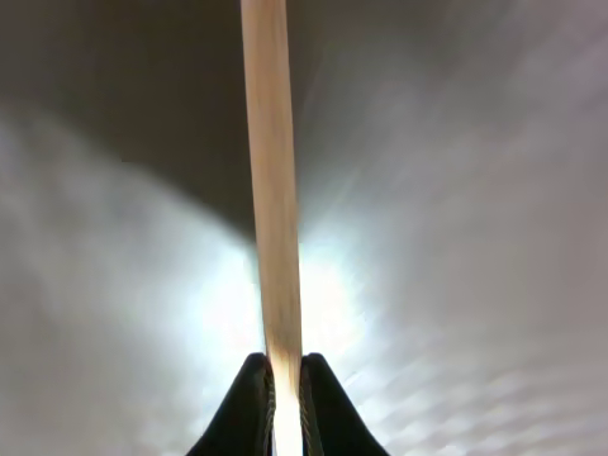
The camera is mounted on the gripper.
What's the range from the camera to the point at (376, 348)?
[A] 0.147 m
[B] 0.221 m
A
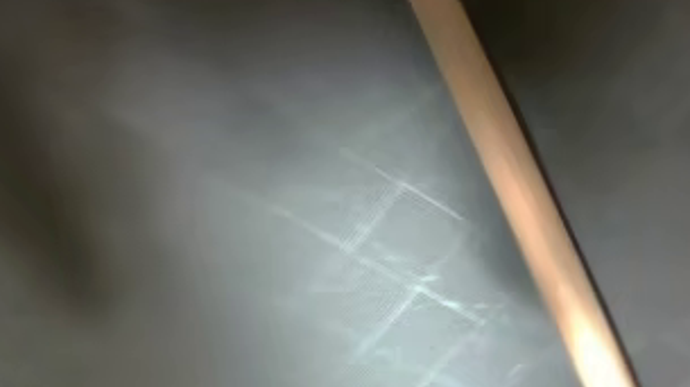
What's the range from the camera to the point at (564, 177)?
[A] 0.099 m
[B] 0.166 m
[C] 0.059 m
A
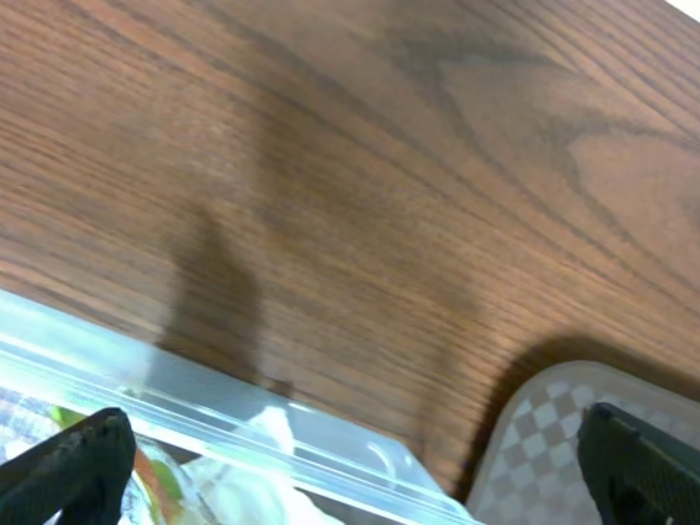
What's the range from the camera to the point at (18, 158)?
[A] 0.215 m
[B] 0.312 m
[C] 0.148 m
A
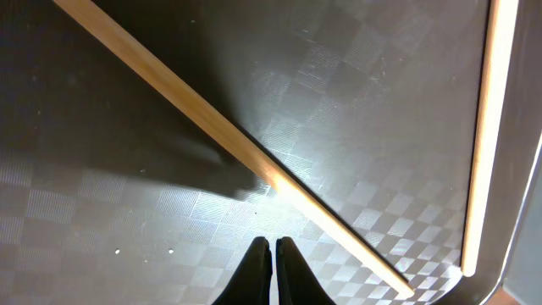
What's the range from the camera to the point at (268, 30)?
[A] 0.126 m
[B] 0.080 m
B
